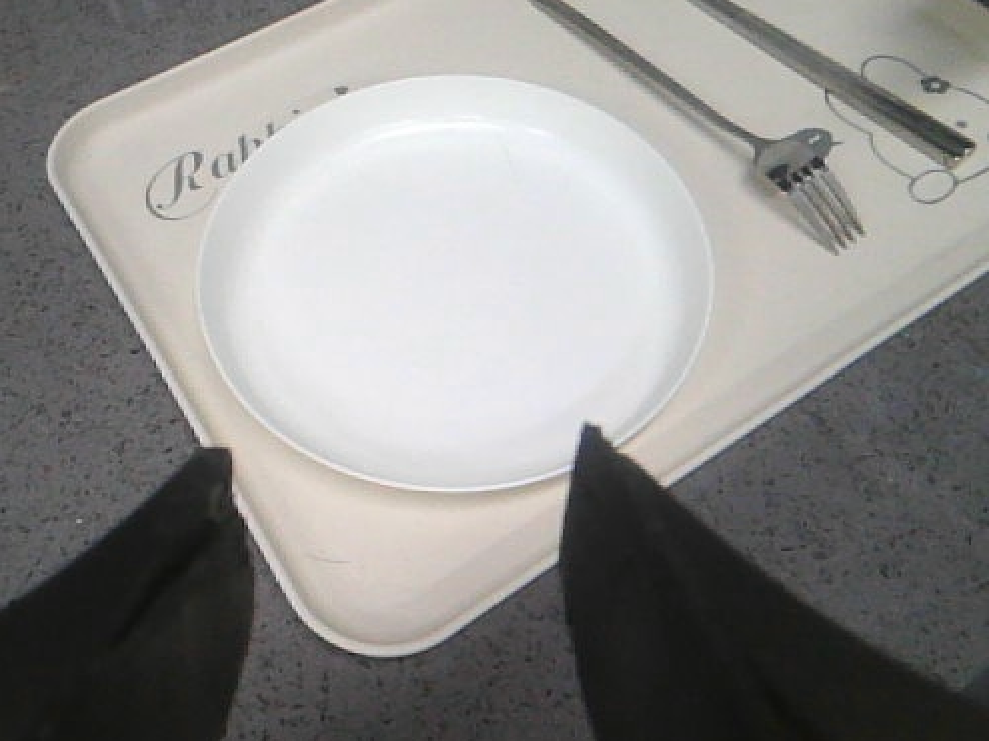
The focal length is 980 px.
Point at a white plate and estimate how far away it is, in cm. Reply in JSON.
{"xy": [455, 271], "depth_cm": 36.9}
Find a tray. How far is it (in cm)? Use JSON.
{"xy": [387, 567], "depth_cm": 30.7}
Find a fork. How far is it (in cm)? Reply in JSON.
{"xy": [793, 161], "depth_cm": 38.1}
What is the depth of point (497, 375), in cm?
34.3
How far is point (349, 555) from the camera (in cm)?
31.0
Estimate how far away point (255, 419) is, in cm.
33.7
